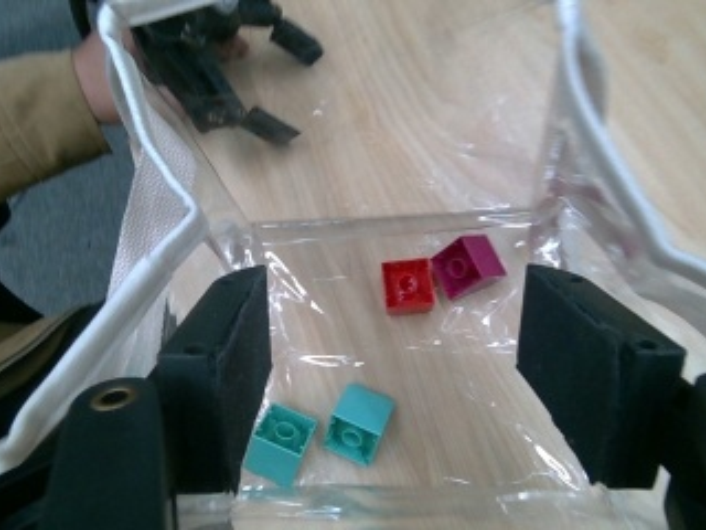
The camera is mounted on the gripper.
Q: Tell me the distance between the camera and the point at (18, 350).
A: around 36.6 cm
Q: depth from camera for the magenta brick near (466, 266)
A: around 31.0 cm
Q: distance from camera to the red brick near (407, 285)?
A: around 32.0 cm
Q: Check whether the point at (263, 475) lies at a greater depth than the point at (40, 400).
A: yes
Q: the depth at the point at (298, 389)?
A: around 31.5 cm
Q: Determine whether the point at (58, 124) is located at a distance greater than 16 cm from the camera.
A: yes
